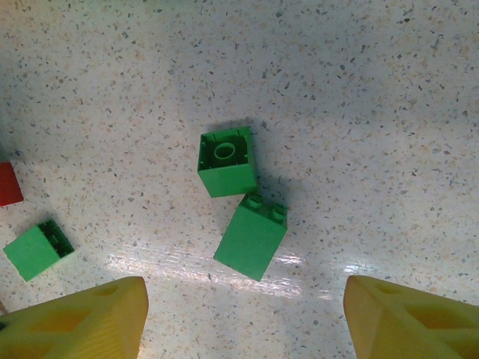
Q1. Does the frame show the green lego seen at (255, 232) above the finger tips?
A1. yes

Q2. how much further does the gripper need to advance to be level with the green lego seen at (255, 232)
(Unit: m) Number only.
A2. 0.073

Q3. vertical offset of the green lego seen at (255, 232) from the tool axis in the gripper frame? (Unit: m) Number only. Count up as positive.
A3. -0.030

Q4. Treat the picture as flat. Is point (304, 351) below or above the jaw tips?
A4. below

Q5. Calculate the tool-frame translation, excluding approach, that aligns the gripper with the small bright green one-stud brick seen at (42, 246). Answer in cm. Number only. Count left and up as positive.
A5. +14.9, -6.5

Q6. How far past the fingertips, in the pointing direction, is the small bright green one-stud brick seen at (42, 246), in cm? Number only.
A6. 10.3

